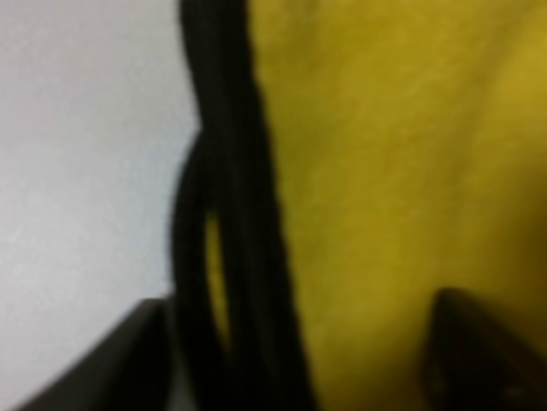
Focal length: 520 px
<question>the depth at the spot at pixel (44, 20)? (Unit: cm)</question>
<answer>Its depth is about 10.9 centimeters.</answer>
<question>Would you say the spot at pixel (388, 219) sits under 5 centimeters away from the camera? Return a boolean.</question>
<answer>false</answer>
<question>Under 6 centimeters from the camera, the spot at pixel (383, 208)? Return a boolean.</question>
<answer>false</answer>
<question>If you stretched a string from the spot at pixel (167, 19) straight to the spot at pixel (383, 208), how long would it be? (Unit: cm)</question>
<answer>Straight line: 5.9 centimeters.</answer>
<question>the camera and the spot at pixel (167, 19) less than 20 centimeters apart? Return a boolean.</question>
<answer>true</answer>
